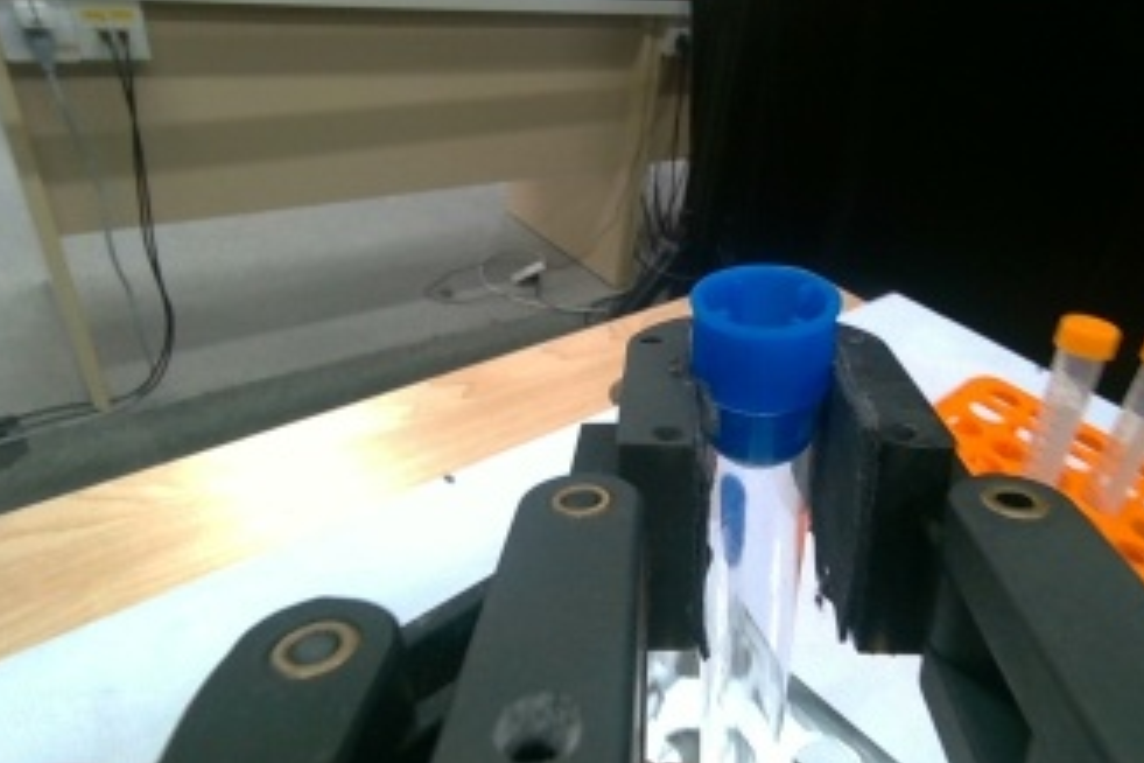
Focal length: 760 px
**Question:** What's the actual width across the blue cap at [767, 306]? A rough figure will do.
**Answer:** 17 millimeters

**Question:** Depth estimate for the blue cap at [767, 306], please. A rough figure will do.
**Answer:** 106 millimeters

**Question:** What is the real-world size of the blue cap at [767, 306] at its longest? A rough figure will do.
**Answer:** 27 millimeters

**Question:** What's the camera's distance to the orange-capped tube at [1086, 337]? A rough figure will do.
**Answer:** 298 millimeters

